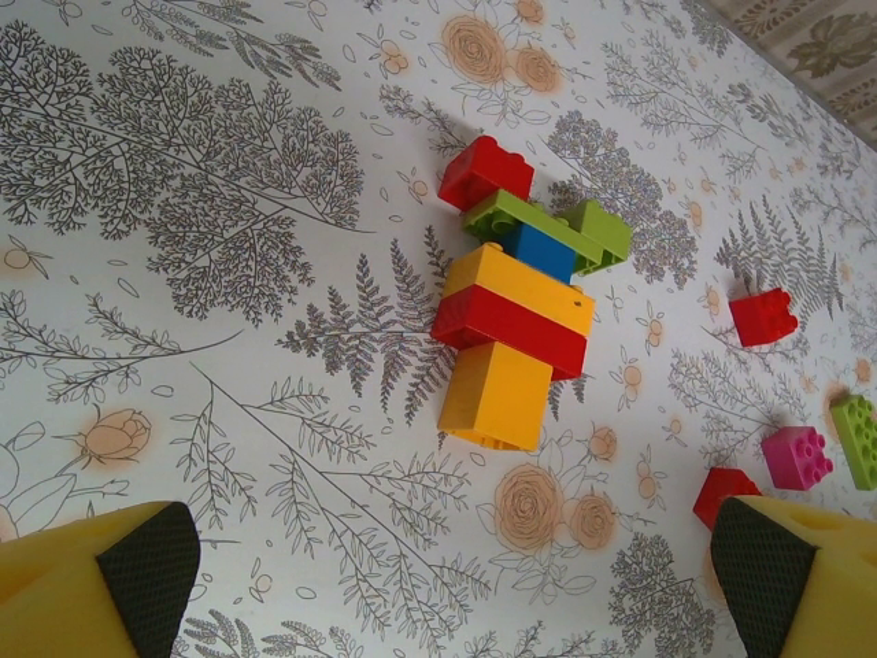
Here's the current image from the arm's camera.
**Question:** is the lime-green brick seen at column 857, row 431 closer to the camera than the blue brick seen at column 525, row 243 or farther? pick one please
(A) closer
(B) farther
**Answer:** (B) farther

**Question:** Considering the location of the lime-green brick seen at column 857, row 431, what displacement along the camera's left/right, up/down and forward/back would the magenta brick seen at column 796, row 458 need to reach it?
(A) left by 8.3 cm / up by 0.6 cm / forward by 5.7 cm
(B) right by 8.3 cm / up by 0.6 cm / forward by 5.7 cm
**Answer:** (B) right by 8.3 cm / up by 0.6 cm / forward by 5.7 cm

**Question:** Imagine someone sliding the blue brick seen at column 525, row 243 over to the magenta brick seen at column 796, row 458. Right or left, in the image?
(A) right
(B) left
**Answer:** (A) right

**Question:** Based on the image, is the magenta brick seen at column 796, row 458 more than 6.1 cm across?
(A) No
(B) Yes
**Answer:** (A) No

